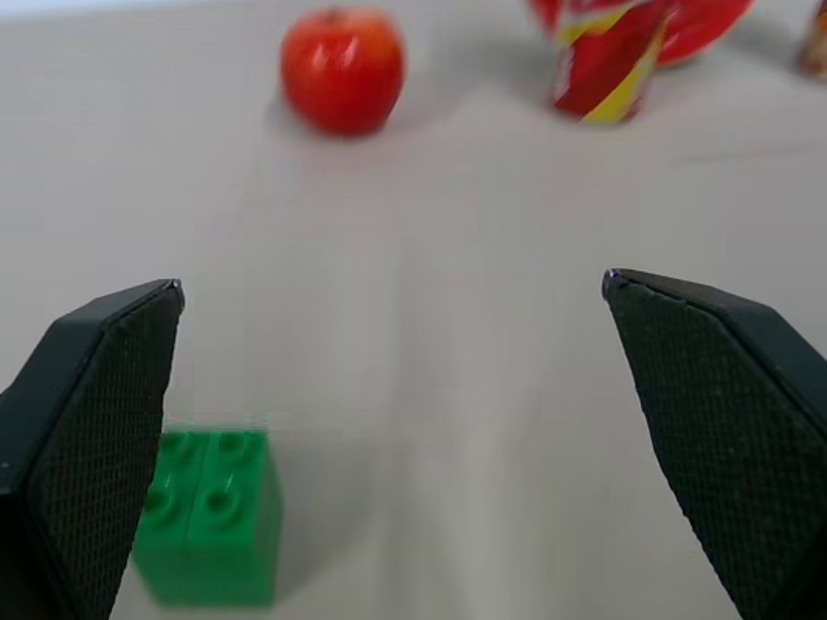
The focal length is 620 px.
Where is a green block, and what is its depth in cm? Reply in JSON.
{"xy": [210, 523], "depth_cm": 13.8}
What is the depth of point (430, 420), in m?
0.200
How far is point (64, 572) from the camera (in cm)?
6.1
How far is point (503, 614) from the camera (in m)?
0.152
